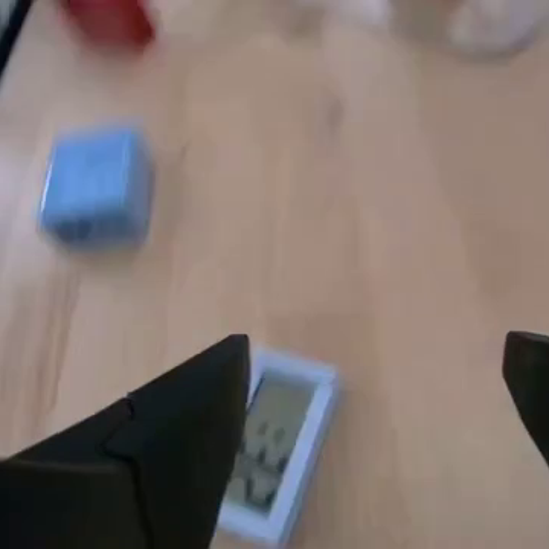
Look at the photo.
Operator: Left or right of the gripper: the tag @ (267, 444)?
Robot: Left
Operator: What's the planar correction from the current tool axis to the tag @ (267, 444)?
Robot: Left 36 millimetres; down 66 millimetres
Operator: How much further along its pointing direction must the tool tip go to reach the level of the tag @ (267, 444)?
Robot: 51 millimetres
